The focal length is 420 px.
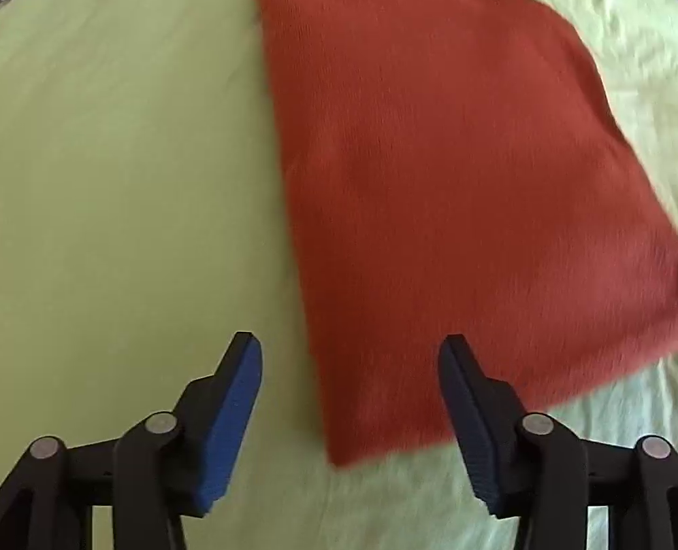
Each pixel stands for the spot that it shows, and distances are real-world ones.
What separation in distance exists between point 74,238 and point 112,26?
17.2 cm

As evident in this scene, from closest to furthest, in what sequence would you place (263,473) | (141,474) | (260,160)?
(141,474), (263,473), (260,160)

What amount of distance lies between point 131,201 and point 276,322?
0.098m

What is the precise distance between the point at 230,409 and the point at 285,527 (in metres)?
0.103

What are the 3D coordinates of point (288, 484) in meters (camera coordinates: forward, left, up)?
(0.166, 0.022, -0.091)

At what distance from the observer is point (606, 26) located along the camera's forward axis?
30.6cm

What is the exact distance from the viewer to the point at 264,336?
0.187 m

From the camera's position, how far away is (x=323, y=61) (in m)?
0.213

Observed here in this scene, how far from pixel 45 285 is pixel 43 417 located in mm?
65

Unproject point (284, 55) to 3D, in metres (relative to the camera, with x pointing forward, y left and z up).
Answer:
(0.220, 0.033, 0.127)

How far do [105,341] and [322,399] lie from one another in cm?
10.2

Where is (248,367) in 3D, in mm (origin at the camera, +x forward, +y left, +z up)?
(109, 24, -25)

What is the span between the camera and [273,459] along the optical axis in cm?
16.9

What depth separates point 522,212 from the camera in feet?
0.622

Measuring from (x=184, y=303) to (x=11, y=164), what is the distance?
14.5 cm

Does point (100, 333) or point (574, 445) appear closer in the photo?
point (574, 445)

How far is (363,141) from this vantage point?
0.197 m

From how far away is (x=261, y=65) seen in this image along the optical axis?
0.241m

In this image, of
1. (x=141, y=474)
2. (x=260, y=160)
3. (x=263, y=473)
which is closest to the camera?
(x=141, y=474)

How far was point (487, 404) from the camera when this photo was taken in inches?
3.42

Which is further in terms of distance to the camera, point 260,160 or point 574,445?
point 260,160

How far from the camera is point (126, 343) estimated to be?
6.83 inches
